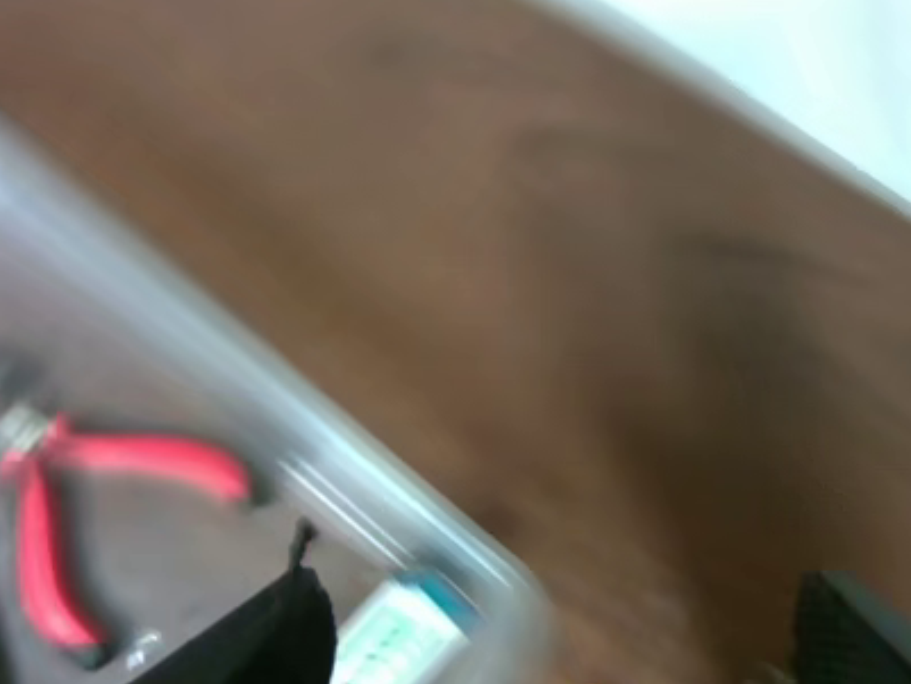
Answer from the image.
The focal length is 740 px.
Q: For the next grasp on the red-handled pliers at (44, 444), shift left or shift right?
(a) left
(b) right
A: a
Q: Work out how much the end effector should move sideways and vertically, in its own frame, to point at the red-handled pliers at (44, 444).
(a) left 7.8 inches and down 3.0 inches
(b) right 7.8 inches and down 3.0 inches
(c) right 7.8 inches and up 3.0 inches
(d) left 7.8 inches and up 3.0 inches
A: a
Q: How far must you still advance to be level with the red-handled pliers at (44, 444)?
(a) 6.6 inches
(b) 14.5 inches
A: a
